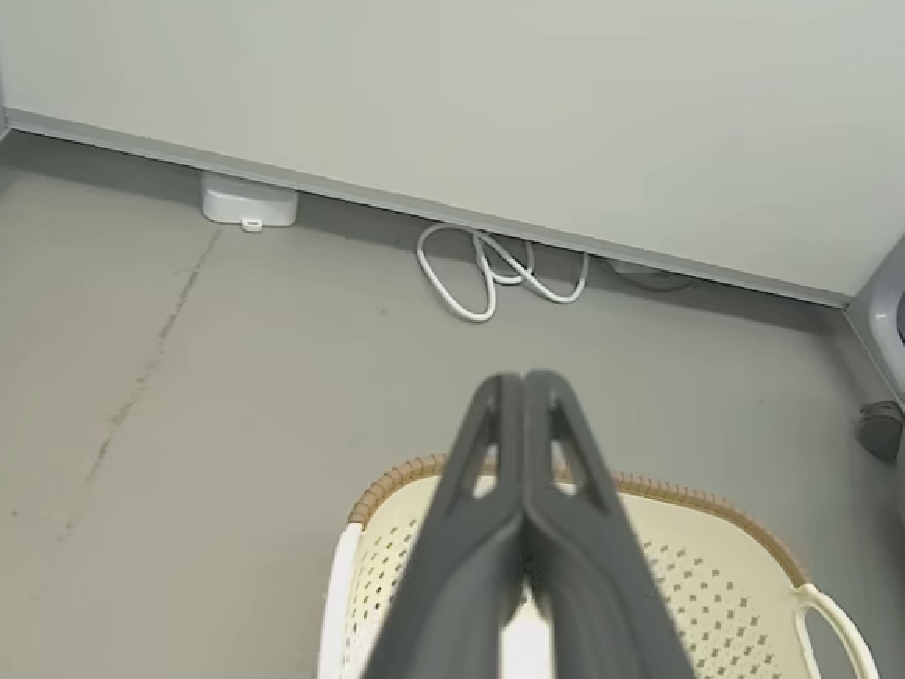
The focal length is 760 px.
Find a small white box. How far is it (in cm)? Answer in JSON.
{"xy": [242, 203], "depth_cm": 77.0}
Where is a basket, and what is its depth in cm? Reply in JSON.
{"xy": [735, 589], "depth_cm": 51.3}
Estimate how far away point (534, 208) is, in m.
0.791
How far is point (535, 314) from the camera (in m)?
0.831
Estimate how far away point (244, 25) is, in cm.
64.2
